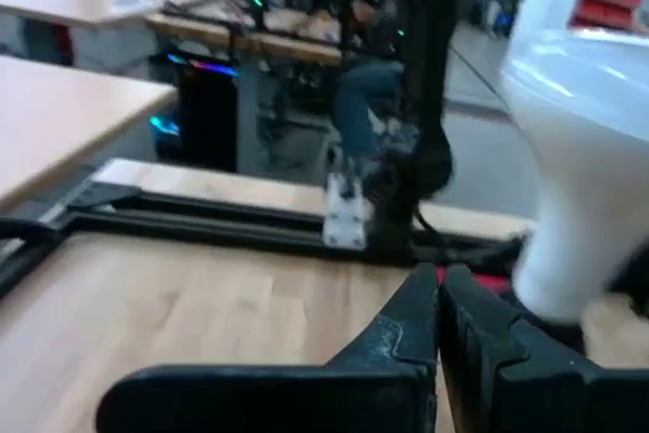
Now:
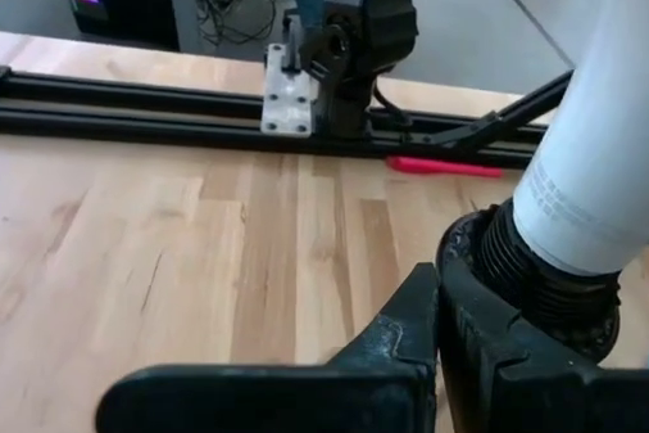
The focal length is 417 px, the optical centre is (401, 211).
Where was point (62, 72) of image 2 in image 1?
[175, 192]
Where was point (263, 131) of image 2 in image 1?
[325, 244]
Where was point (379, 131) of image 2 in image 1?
[419, 247]
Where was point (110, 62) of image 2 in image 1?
[208, 185]
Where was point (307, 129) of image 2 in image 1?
[360, 243]
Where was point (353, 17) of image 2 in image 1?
[405, 159]
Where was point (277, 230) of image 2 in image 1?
[333, 325]
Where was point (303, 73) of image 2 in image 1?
[358, 198]
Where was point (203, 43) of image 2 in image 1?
[257, 168]
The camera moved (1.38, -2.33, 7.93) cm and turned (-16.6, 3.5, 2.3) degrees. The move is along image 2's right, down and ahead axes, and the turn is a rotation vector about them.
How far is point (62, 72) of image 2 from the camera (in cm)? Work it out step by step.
Same point in image 1: (175, 192)
Lens distortion: small
With the camera's turn undone = (175, 192) rotated by (16.6, -3.5, -2.3) degrees = (124, 73)
Disparity in x = 124 − 62 = 62 px
Pixels from centre = 124 − 401 = -277 px
Depth = (focal length × move right − pixels from centre × move ahead) / disparity = (417 × 1.38 − (-277) × 7.93) / 62 = (575.46 − (-2196.61)) / 62 = 2772.07 / 62 = 44.7 cm
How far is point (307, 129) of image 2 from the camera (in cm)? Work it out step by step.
Same point in image 1: (360, 243)
Lens distortion: small
With the camera's turn undone = (360, 243) rotated by (16.6, -3.5, -2.3) degrees = (332, 123)
Disparity in x = 332 − 307 = 25 px
Pixels from centre = 332 − 401 = -69 px
Depth = (focal length × move right − pixels from centre × move ahead) / disparity = (417 × 1.38 − (-69) × 7.93) / 25 = (575.46 − (-547.17)) / 25 = 1122.63 / 25 = 44.9 cm
